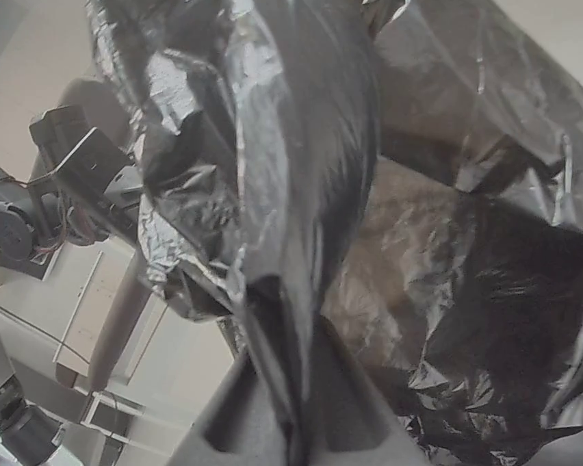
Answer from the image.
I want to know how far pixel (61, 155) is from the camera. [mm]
approx. 287 mm
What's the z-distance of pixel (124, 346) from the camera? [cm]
approx. 48.7 cm
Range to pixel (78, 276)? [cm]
approx. 291.2 cm
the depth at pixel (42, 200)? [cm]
approx. 30.3 cm
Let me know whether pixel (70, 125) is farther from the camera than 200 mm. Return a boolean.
true
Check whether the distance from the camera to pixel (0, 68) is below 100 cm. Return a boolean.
false
